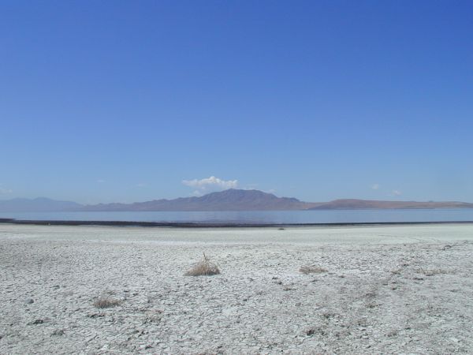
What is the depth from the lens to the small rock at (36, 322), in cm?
800.0
